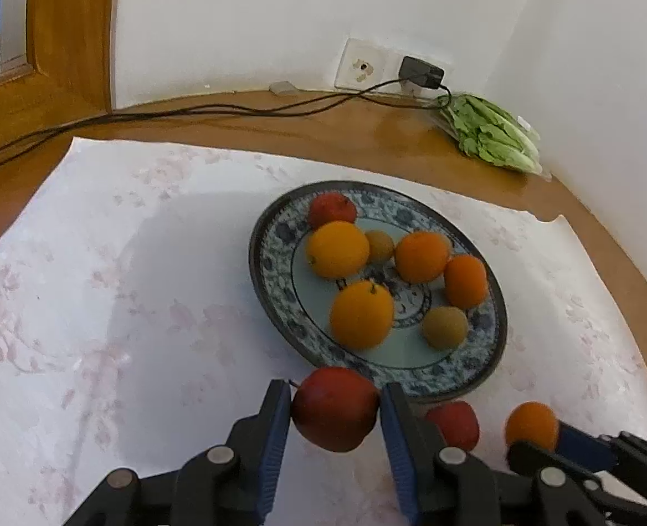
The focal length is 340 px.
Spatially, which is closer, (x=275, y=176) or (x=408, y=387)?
(x=408, y=387)

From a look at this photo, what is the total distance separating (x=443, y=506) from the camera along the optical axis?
5.8cm

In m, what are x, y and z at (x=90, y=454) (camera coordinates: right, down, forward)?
(-0.107, 0.082, 0.107)

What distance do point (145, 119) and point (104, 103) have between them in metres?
0.064

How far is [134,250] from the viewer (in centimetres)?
19.0

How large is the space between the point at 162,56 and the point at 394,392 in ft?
1.405

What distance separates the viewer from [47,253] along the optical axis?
0.170 meters

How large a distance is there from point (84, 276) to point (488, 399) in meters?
0.260

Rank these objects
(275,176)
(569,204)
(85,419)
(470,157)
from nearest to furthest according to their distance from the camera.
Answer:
(85,419) < (275,176) < (470,157) < (569,204)

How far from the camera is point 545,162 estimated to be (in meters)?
0.604

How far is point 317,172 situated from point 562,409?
0.290 metres

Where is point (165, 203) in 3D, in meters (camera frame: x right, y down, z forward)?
(-0.115, -0.046, 0.227)

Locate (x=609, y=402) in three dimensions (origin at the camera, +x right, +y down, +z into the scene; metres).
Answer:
(0.254, 0.113, 0.200)

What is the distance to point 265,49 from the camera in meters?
0.394

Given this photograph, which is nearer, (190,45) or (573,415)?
(573,415)

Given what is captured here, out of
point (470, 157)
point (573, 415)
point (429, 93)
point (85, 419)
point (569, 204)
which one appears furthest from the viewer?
point (429, 93)

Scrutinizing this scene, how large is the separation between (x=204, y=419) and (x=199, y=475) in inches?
3.11

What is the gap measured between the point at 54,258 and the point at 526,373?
333 mm

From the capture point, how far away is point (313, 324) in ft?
0.590

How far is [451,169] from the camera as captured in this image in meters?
0.406

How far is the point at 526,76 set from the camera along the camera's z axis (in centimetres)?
57.1

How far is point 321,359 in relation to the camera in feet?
0.511

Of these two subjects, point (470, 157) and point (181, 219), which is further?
point (470, 157)
